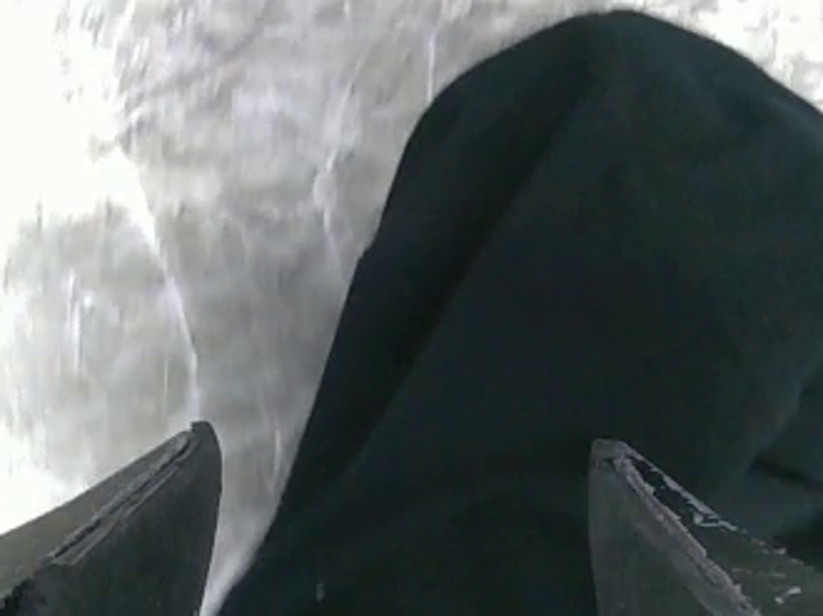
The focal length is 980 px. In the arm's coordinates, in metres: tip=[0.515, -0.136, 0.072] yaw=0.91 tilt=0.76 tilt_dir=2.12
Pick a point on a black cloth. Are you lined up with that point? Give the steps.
Black cloth: at (634, 248)
Spot straight below the gripper: (344, 399)
Gap right in the image: about 0.053 m
Gap up in the image: about 0.030 m
Image right, in the arm's axes = (cos(yaw), sin(yaw)) = (cos(0.91), sin(0.91)) = (0.614, 0.790)
Image up, in the arm's axes = (-sin(yaw), cos(yaw)) = (-0.790, 0.614)
Move = gap right * image right + gap up * image up = 0.053 * (0.614, 0.790) + 0.030 * (-0.790, 0.614) = (0.009, 0.060) m
New position = tip + move = (0.515, -0.136) + (0.009, 0.060) = (0.524, -0.076) m
Distance to move = sqrt(0.009^2 + 0.060^2) = 0.061 m
Lined up (within 0.02 m)? 0.061 >= 0.02, so no
